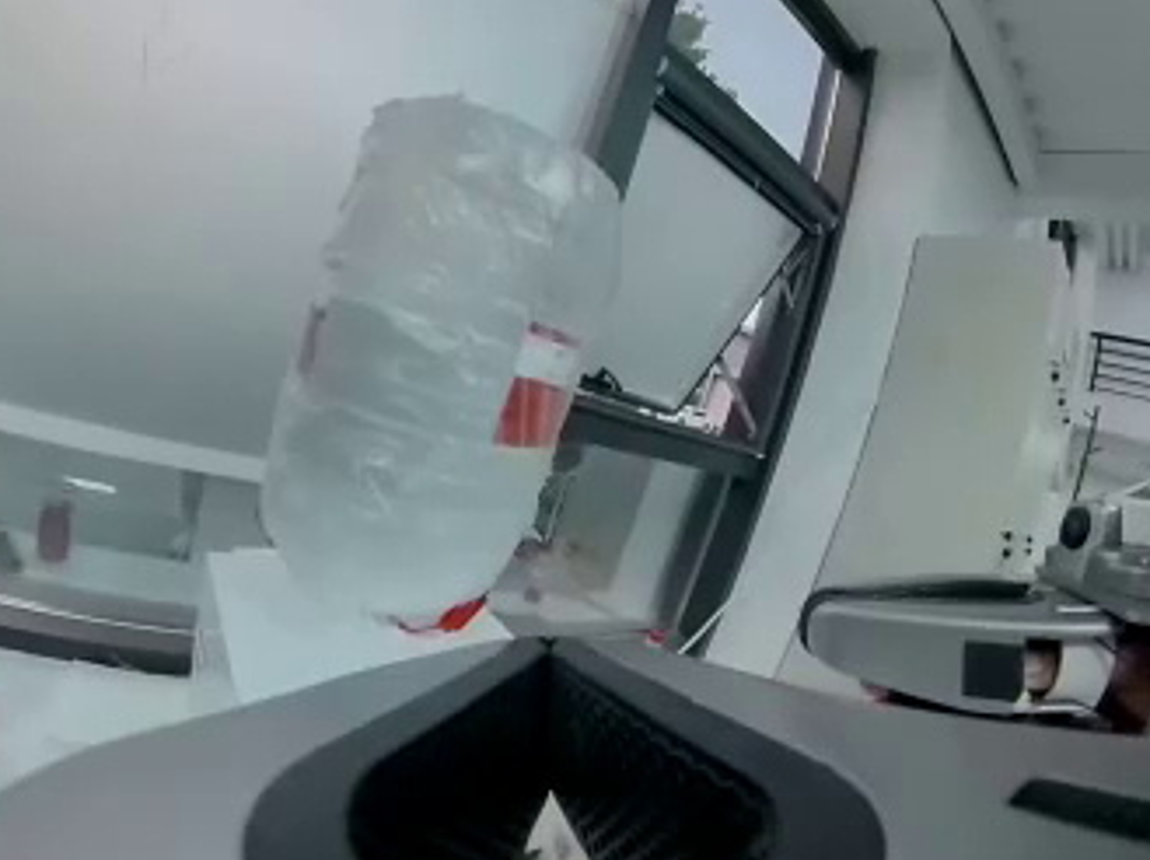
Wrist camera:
Input: Find the true width of the bottle.
Options: 8 centimeters | 23 centimeters | 40 centimeters | 14 centimeters
Output: 23 centimeters
